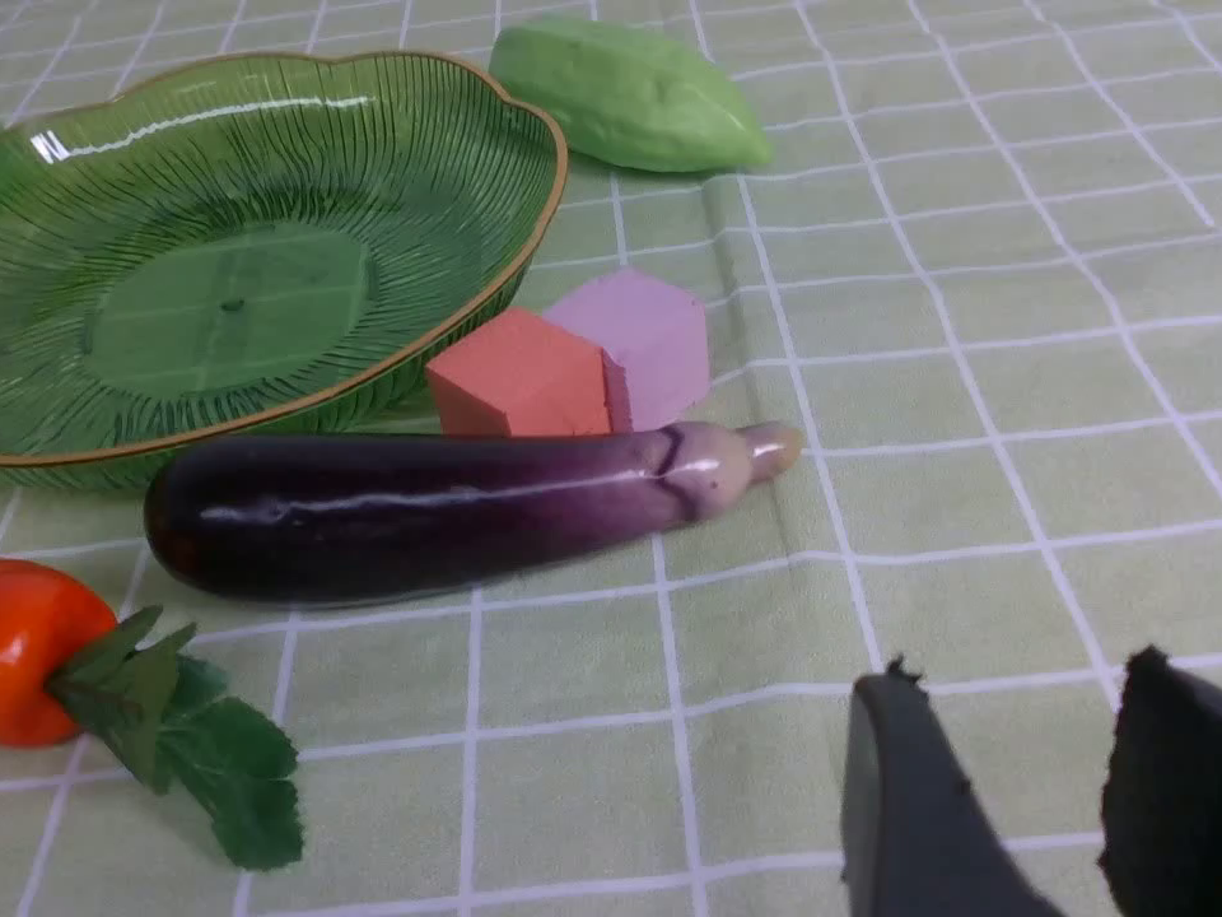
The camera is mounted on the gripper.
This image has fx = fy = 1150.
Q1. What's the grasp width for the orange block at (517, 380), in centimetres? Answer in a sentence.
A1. The width of the orange block at (517, 380) is 4.8 cm.

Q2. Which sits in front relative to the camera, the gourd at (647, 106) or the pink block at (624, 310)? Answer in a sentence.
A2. In this photo, of the gourd at (647, 106) and the pink block at (624, 310), the one closer to the camera is the pink block.

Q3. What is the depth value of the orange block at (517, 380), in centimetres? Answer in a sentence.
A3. Seen from the camera, the orange block at (517, 380) lies at a depth of 30.7 cm.

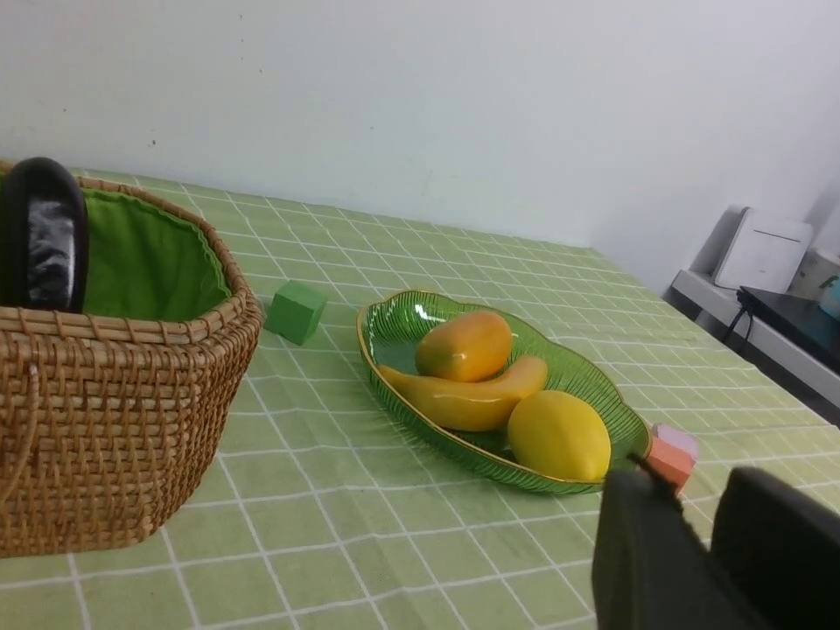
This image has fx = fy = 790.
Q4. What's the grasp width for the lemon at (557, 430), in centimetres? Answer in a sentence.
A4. The width of the lemon at (557, 430) is 6.9 cm.

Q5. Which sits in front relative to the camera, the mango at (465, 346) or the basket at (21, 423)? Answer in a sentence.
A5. In this photo, of the mango at (465, 346) and the basket at (21, 423), the one closer to the camera is the basket.

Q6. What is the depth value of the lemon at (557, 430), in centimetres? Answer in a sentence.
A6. Seen from the camera, the lemon at (557, 430) lies at a depth of 52.9 cm.

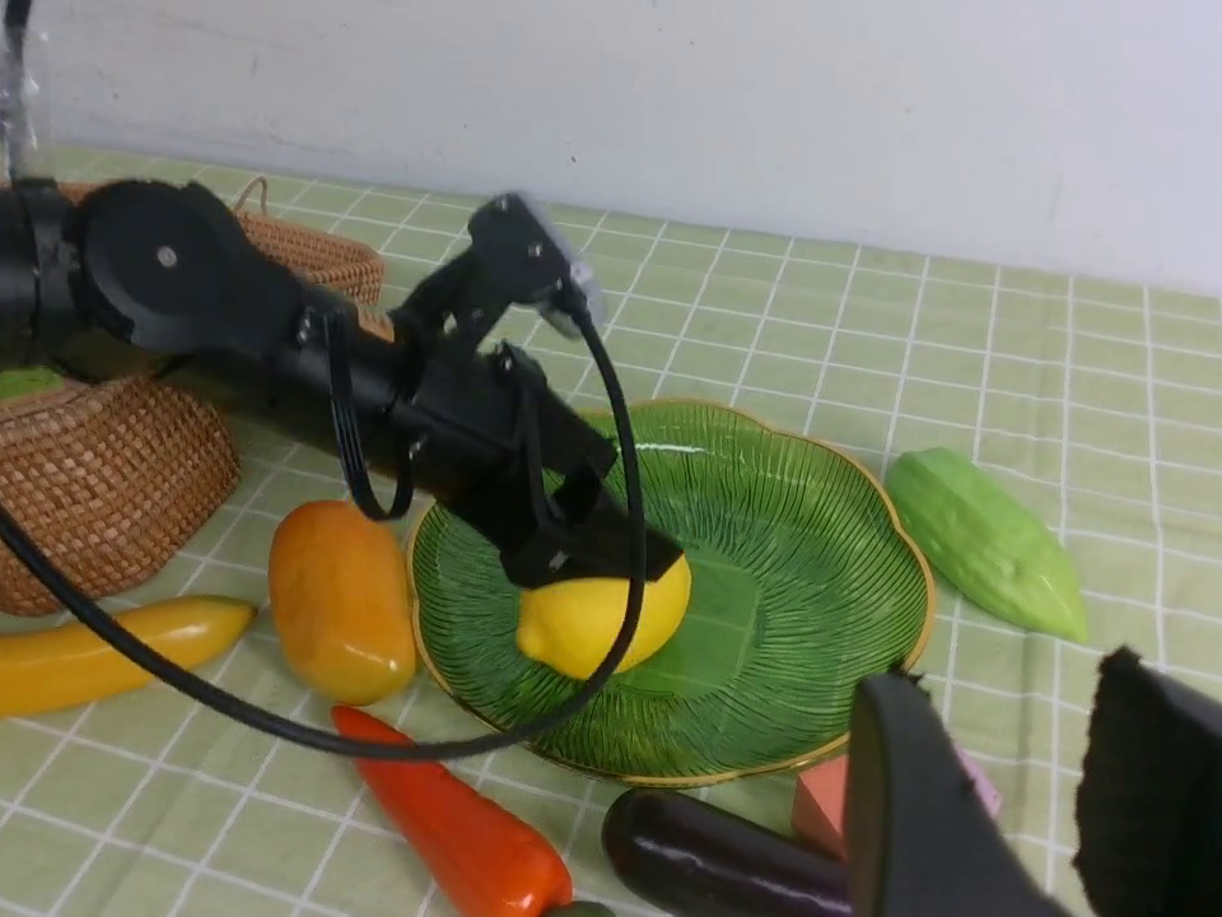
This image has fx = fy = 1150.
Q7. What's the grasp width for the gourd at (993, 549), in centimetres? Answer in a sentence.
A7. The width of the gourd at (993, 549) is 5.3 cm.

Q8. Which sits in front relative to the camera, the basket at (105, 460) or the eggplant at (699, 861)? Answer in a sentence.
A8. In this photo, of the basket at (105, 460) and the eggplant at (699, 861), the one closer to the camera is the eggplant.

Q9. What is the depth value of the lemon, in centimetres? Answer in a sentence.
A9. Seen from the camera, the lemon lies at a depth of 49.5 cm.

